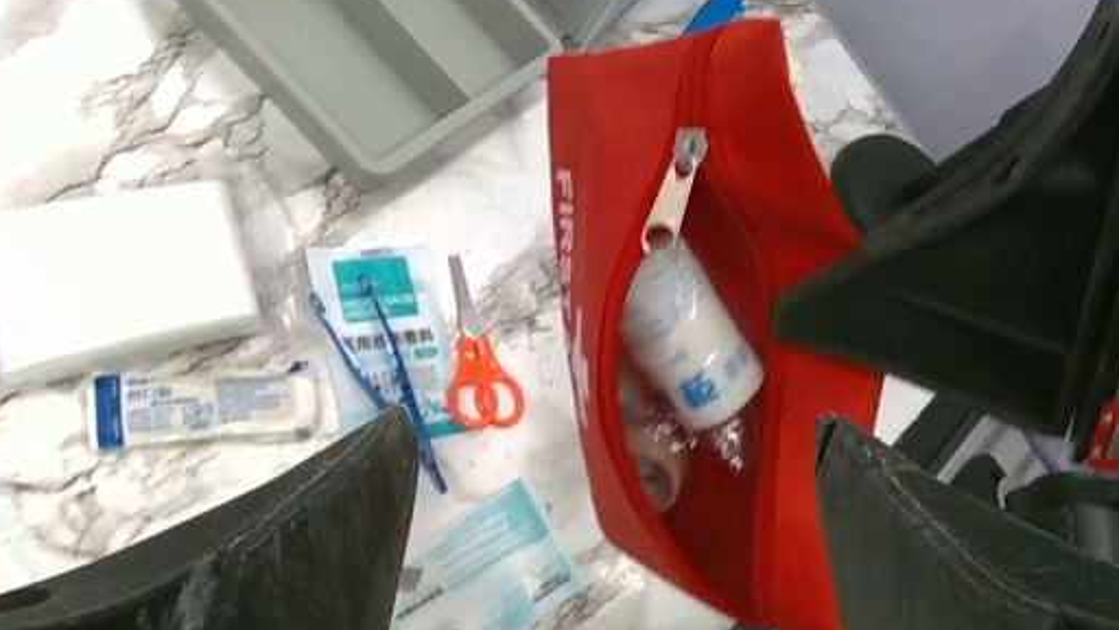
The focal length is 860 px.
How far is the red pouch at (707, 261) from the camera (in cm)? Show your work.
True span ~ 16.0 cm
Endpoints: (673, 41), (764, 624)
Span in pixels = sqrt((764 - 673)**2 + (624 - 41)**2) = 590 px
Depth = focal length * true span / span in pixels = 860 * 16.0 / 590 = 23.3 cm
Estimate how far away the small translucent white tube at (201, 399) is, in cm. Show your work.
True span ~ 2.6 cm
Endpoints: (200, 374), (203, 437)
Span in pixels = sqrt((203 - 200)**2 + (437 - 374)**2) = 63 px
Depth = focal length * true span / span in pixels = 860 * 2.6 / 63 = 35.5 cm
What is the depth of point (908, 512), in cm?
9.7
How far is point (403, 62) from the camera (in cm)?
44.7
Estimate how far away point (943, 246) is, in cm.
20.7
